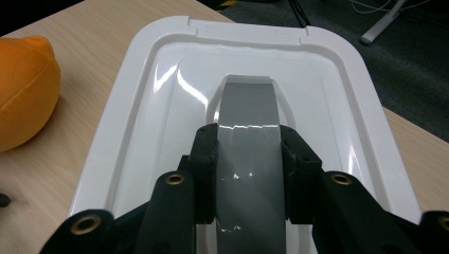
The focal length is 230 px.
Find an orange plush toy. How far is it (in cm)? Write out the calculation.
Location: (30, 71)
Endpoints: (30, 36), (30, 138)
Apparent size = 138 - 36 = 102 px
True size ~ 11.9 cm
Distance = focal length * true size / apparent size = 230 * 11.9 / 102 = 26.8 cm
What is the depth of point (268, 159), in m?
0.090
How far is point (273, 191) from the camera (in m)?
0.086
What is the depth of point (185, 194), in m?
0.065
